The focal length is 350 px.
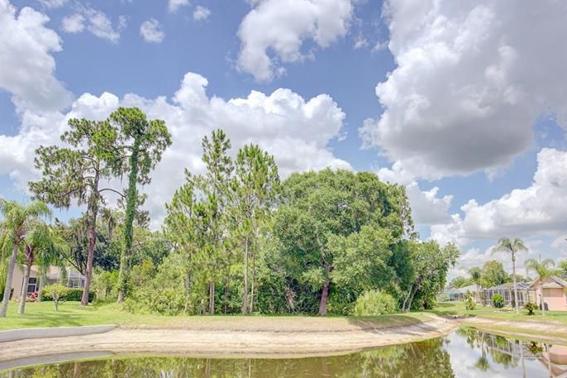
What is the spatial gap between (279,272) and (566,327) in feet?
86.6

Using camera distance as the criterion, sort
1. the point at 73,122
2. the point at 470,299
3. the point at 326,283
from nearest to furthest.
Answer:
the point at 326,283 < the point at 73,122 < the point at 470,299

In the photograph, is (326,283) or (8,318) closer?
(8,318)

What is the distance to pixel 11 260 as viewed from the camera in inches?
846

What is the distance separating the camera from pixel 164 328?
22989 millimetres

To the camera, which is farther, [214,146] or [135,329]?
[214,146]

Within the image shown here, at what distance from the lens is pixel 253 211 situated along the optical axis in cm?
2972

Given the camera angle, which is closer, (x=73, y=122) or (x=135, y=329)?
(x=135, y=329)

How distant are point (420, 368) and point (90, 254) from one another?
3060cm

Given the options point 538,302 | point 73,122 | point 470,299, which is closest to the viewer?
point 73,122

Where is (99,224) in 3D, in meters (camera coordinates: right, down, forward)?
(-19.88, 4.04, 37.57)

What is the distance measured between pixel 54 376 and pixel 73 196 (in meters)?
27.2

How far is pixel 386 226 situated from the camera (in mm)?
33569

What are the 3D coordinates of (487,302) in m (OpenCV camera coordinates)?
(42.19, 23.70, 70.01)

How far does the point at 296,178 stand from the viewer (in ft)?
123

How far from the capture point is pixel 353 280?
90.5 feet

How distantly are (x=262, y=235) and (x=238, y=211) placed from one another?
4.24 meters

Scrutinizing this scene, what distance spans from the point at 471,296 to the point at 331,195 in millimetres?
55119

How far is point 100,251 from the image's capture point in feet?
177

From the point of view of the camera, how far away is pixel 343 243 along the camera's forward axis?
2835 centimetres

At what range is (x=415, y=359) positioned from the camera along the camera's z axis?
19.3 meters

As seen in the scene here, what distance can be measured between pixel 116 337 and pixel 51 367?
6.55 metres

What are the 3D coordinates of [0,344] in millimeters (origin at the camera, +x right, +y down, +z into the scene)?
(-13647, 7566, 16285)
